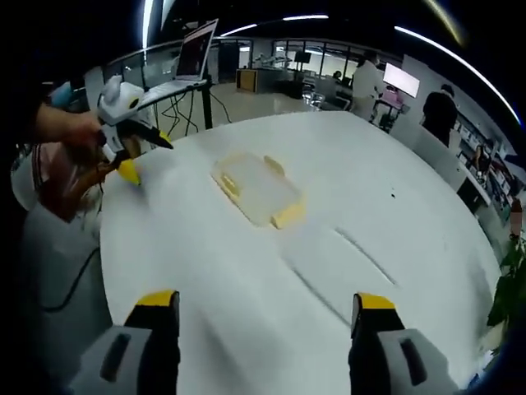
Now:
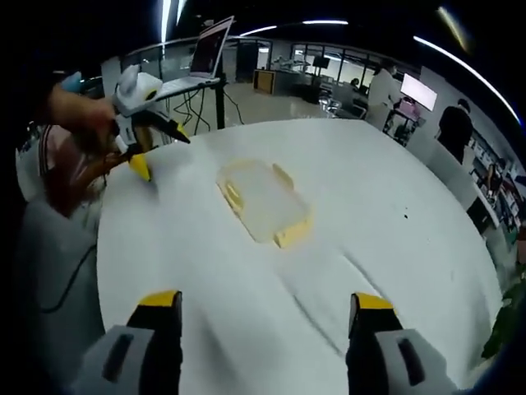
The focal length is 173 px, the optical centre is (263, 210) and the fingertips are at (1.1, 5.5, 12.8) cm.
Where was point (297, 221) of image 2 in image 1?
[291, 205]
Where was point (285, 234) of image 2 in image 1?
[281, 216]
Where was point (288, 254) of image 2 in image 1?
[285, 234]
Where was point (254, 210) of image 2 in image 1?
[250, 197]
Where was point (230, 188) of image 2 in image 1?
[226, 179]
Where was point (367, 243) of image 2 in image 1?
[359, 221]
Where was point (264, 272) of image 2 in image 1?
[264, 252]
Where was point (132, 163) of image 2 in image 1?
[121, 170]
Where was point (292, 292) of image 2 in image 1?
[291, 266]
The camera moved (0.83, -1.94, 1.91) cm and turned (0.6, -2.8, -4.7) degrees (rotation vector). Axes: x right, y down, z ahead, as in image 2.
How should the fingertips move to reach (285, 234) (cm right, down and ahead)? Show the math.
Match in image 1: (281, 216)
Lens distortion: too large to triangulate
Depth by eye ≈ 24.2 cm
Right of the camera = (x - centre x) · depth / focal length = (285 - 263) · 24.2 / 173 = 3.1 cm
Down from the camera = (y - centre y) · depth / focal length = (234 - 210) · 24.2 / 173 = 3.4 cm
From the fingertips = (right, down, depth) - fingertips = (3.1, 3.4, 24.2) - (1.1, 5.5, 12.8) = (2.0, -2.1, 11.4) cm
Would closing now pinch that exact spot? no
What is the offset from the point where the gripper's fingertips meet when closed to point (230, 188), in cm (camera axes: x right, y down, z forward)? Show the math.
Match in image 1: (226, 179)
Lens distortion: small
With the camera's turn undone = (226, 179) rotated by (-0.6, 2.8, 4.7) degrees = (237, 179)
Shift in y = 179 - 188 = -9 px, too small to triangulate
Depth by eye ≈ 26.6 cm
Right of the camera = (x - centre x) · depth / focal length = (230 - 263) · 26.6 / 173 = -5.1 cm
Down from the camera = (y - centre y) · depth / focal length = (188 - 210) · 26.6 / 173 = -3.4 cm
From the fingertips = (right, down, depth) - fingertips = (-5.1, -3.4, 26.6) - (1.1, 5.5, 12.8) = (-6.2, -8.9, 13.8) cm
Would closing now pinch that exact spot? no
